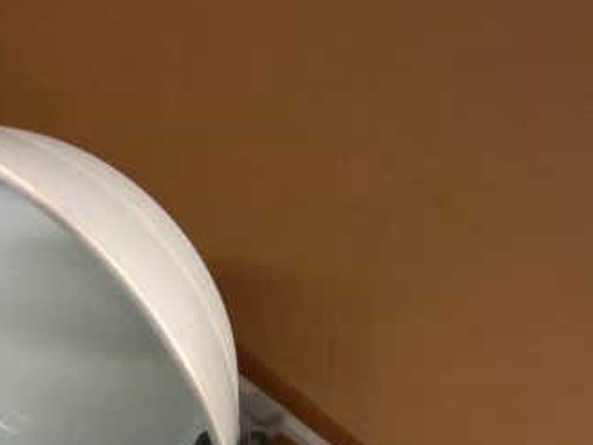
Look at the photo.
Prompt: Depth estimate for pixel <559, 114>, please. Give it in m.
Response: 0.362 meters from the camera.

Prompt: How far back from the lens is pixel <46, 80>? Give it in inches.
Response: Its depth is about 17.9 inches.

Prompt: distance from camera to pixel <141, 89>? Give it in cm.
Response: Looks like 43.1 centimeters.

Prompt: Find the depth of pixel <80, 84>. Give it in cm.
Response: About 44.5 centimeters.

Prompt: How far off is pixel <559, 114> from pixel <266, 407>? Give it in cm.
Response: About 26.2 centimeters, straight-line.

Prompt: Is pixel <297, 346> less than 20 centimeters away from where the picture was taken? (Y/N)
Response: N.

